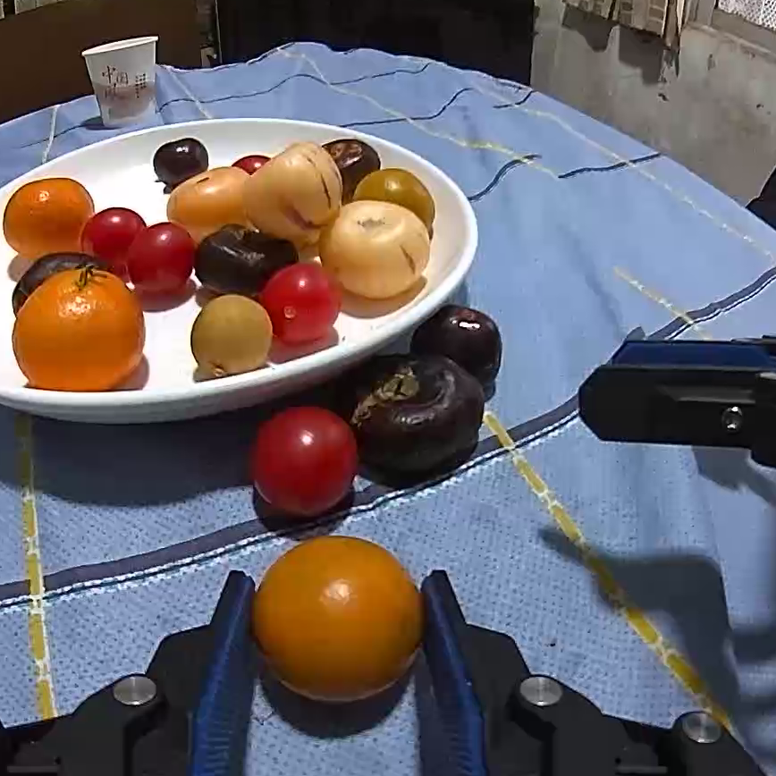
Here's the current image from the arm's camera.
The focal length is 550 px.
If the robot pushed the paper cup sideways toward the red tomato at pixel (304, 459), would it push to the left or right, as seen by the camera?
Right.
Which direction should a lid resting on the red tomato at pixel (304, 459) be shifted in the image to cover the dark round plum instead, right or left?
Right.
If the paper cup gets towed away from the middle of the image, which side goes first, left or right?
Left.
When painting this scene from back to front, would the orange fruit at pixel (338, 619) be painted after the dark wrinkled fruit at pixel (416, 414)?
Yes.
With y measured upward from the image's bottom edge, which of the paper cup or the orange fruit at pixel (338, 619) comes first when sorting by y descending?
The paper cup.
